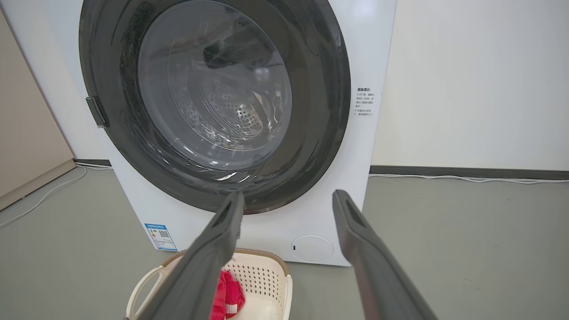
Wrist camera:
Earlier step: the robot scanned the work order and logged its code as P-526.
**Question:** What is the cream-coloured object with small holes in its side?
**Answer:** A laundry basket

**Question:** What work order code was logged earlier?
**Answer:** P-526

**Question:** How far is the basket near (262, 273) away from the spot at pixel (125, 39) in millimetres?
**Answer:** 545 mm.

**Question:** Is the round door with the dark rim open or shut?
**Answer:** Shut

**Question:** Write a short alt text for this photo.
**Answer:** A gripper reaches toward a laundry basket holding red fabric in front of a white front-loading washing machine.

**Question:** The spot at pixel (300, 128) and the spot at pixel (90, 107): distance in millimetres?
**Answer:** 418 mm.

